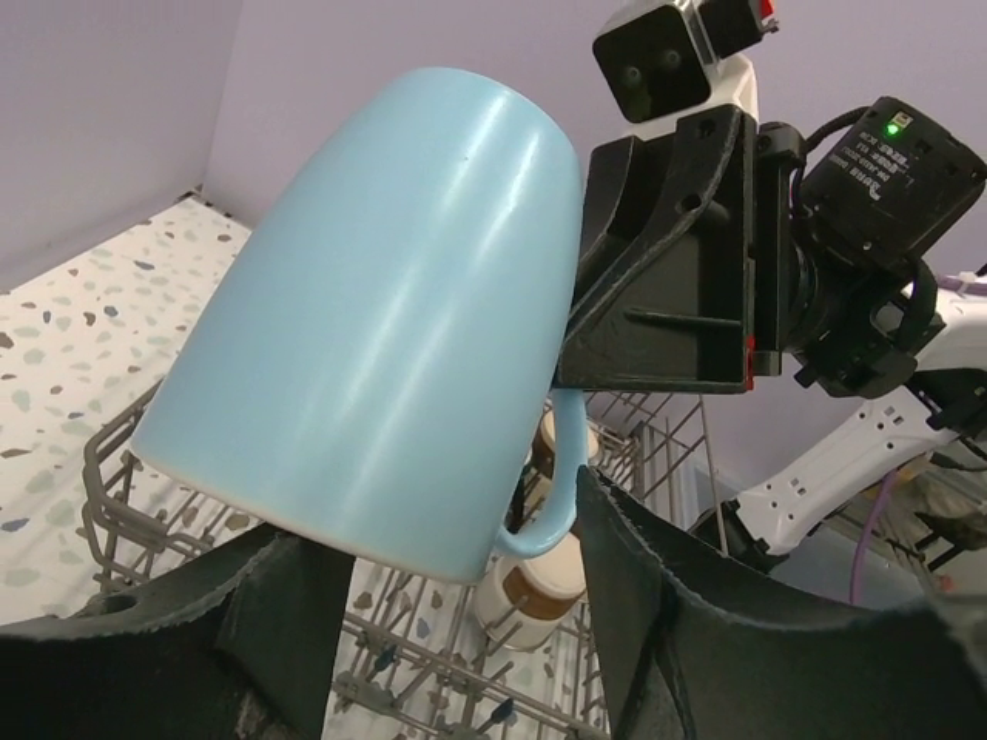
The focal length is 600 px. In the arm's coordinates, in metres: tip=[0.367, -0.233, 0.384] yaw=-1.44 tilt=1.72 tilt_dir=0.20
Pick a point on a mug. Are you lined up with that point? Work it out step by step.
Mug: at (389, 315)
Spot straight below the gripper: (470, 474)
Offset right in the picture ~ -0.034 m
Offset up in the picture ~ -0.009 m, after correcting for the viewing angle (in raw pixels, the point is above the landing spot)
Picture right, in the arm's axes = (cos(yaw), sin(yaw)) = (cos(-1.44), sin(-1.44)) = (0.130, -0.991)
Picture up, in the arm's axes = (-sin(yaw), cos(yaw)) = (0.991, 0.130)
Move = offset right * picture right + offset up * picture up = -0.034 * (0.130, -0.991) + (-0.009) * (0.991, 0.130) = (-0.013, 0.033) m
New position = tip + move = (0.367, -0.233) + (-0.013, 0.033) = (0.354, -0.200) m
Distance to move = sqrt((-0.013)**2 + 0.033**2) = 0.035 m
Lined up (within 0.02 m)? 0.035 >= 0.02, so no
